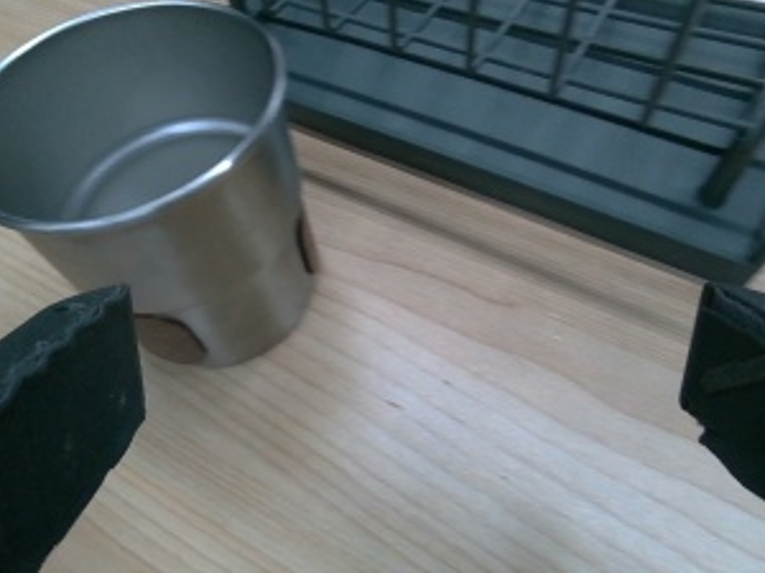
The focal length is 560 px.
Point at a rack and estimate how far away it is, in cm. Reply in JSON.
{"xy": [656, 108], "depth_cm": 17.3}
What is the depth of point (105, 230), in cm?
10.9
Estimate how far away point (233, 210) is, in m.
0.120
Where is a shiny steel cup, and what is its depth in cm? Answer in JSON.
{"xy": [123, 151], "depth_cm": 16.8}
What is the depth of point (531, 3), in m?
0.242
